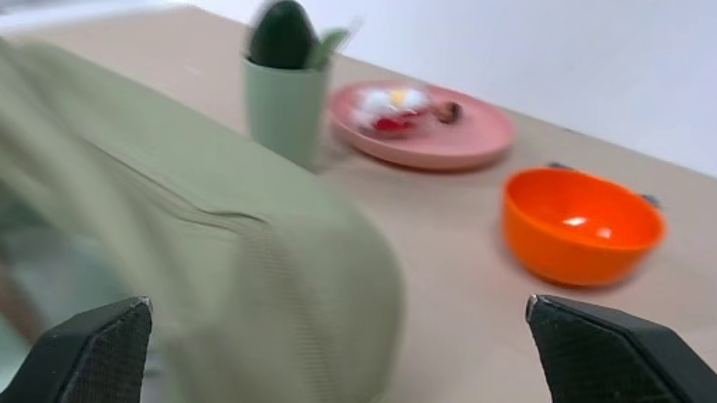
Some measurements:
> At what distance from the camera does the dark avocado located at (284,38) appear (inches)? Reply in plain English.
The z-distance from the camera to the dark avocado located at (284,38) is 16.9 in.
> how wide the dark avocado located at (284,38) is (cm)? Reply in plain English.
In reality, the dark avocado located at (284,38) is 4.7 cm wide.
